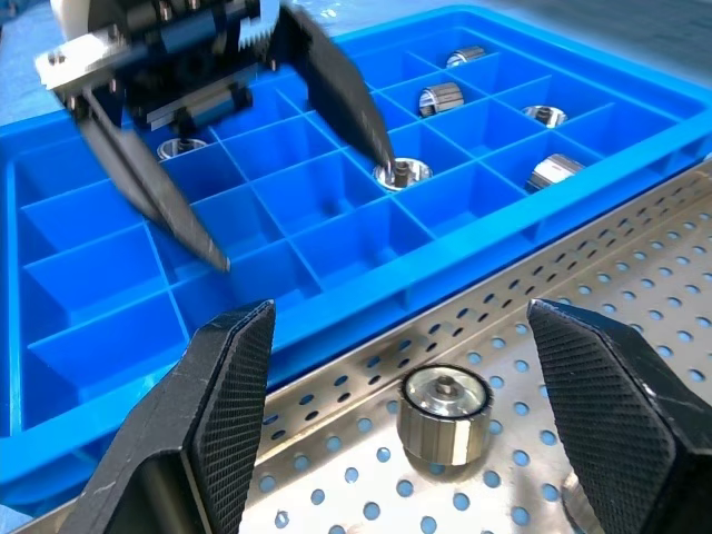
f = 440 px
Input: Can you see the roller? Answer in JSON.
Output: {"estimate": true}
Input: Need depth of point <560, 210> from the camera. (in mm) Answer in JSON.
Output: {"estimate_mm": 182}
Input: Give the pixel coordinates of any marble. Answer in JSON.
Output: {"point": null}
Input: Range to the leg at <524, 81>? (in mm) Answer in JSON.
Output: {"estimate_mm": null}
